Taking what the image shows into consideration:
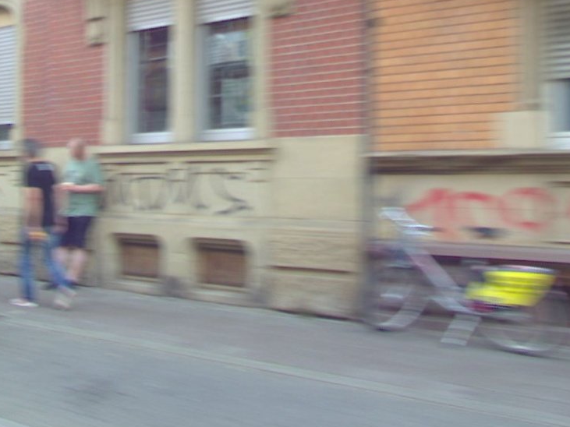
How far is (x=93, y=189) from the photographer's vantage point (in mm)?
9119

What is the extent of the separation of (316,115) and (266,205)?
104 centimetres

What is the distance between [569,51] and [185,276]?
4.36m

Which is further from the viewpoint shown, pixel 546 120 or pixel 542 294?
pixel 546 120

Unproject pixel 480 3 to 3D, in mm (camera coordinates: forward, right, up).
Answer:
(6978, 1668, 1778)

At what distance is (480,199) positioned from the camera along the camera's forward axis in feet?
23.1

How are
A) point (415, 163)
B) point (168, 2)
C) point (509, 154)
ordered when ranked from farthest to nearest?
point (168, 2), point (415, 163), point (509, 154)

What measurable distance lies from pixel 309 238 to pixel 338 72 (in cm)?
160

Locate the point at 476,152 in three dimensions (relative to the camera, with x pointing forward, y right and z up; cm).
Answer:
(692, 160, 51)

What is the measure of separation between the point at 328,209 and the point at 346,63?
138cm

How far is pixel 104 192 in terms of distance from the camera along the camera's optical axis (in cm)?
928

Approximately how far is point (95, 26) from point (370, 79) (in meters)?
3.70

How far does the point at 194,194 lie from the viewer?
28.2 feet

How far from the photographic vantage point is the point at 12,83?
1073cm

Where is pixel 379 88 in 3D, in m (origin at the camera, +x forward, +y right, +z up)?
(7.45, 0.86, 1.14)

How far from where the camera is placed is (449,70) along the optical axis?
7.12 meters

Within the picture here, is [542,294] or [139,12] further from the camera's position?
[139,12]

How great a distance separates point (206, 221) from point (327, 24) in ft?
7.92

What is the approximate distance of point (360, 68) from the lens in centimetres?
756

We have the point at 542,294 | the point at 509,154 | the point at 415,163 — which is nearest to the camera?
the point at 542,294

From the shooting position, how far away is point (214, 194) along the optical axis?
844 centimetres

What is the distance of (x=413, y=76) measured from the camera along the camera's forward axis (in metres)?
7.30

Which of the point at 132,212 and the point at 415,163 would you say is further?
the point at 132,212
